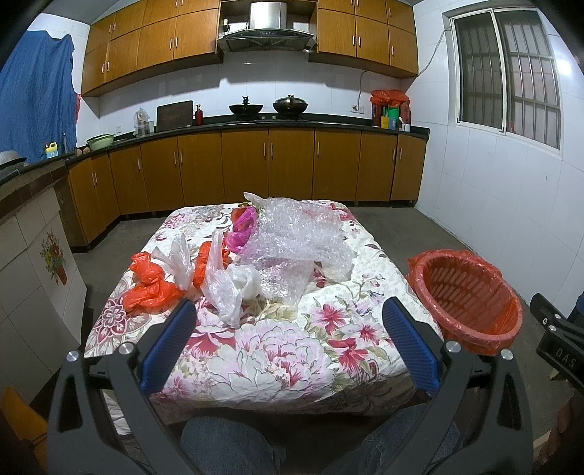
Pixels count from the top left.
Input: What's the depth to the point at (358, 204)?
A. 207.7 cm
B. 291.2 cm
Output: A. 207.7 cm
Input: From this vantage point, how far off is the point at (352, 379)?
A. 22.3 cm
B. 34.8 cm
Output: A. 22.3 cm
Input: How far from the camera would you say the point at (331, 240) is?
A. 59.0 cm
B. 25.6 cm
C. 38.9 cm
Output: C. 38.9 cm
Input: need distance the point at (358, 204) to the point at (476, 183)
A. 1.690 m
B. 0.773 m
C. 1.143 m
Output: C. 1.143 m
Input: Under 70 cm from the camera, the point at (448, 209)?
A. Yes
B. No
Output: B. No
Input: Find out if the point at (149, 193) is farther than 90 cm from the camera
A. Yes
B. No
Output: A. Yes
